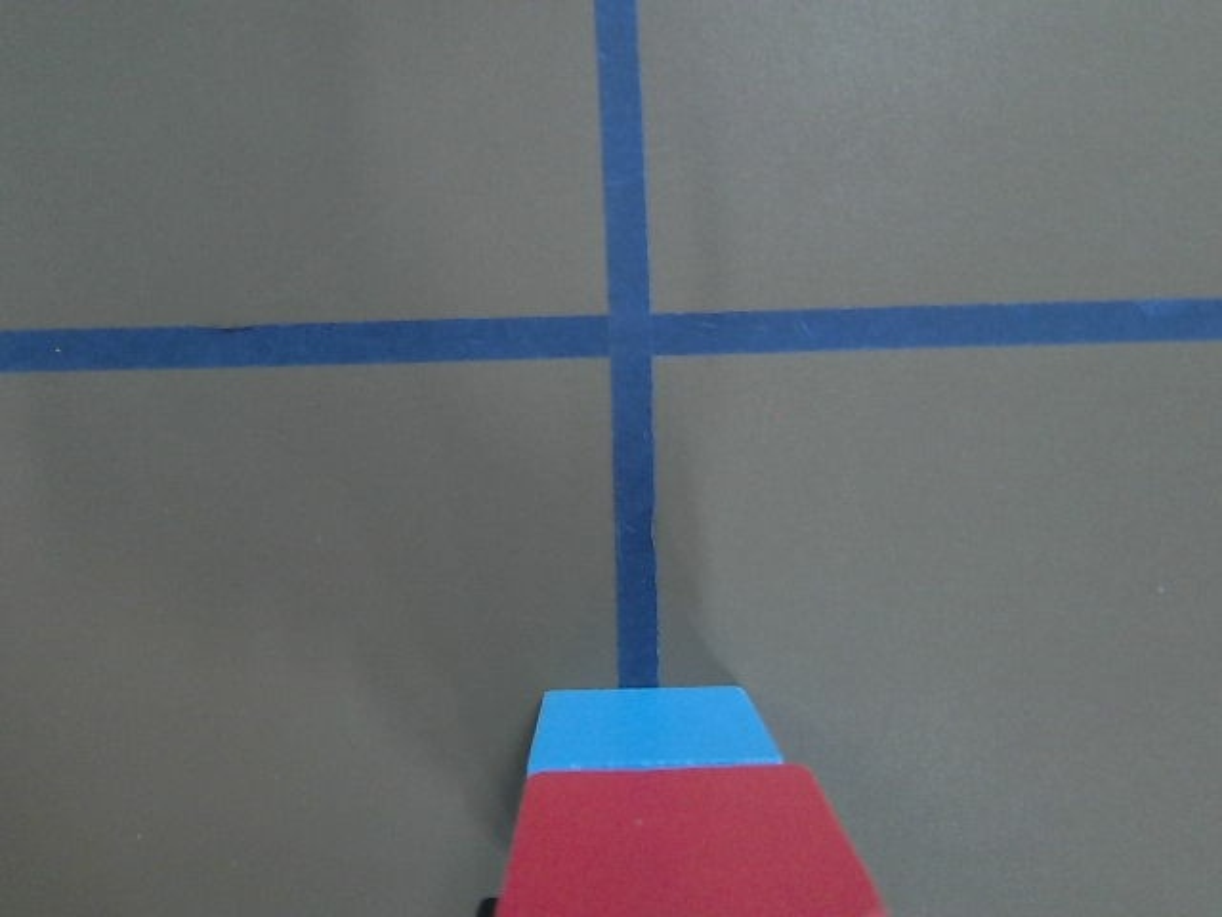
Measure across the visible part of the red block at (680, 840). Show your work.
Physical span ~ 5.2 cm
Endpoints: (514, 840), (848, 840)
Span in the image = 848 - 514 = 334 px
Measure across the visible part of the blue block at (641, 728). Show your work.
Physical span ~ 4.8 cm
Endpoints: (535, 733), (762, 723)
Span in the image = sqrt((762 - 535)**2 + (733 - 723)**2) = 227 px
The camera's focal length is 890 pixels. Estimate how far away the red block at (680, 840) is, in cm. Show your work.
Distance from the camera = focal length * physical span / span in the image = 890 * 5.2 / 334 = 13.9 cm
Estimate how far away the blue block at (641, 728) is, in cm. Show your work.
Distance from the camera = focal length * physical span / span in the image = 890 * 4.8 / 227 = 18.8 cm
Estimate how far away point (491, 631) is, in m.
0.215
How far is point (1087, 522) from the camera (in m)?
0.214
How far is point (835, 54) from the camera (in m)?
0.210
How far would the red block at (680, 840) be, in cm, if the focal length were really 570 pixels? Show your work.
Distance from the camera = focal length * physical span / span in the image = 570 * 5.2 / 334 = 8.9 cm
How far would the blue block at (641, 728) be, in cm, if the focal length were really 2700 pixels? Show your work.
Distance from the camera = focal length * physical span / span in the image = 2700 * 4.8 / 227 = 57.1 cm
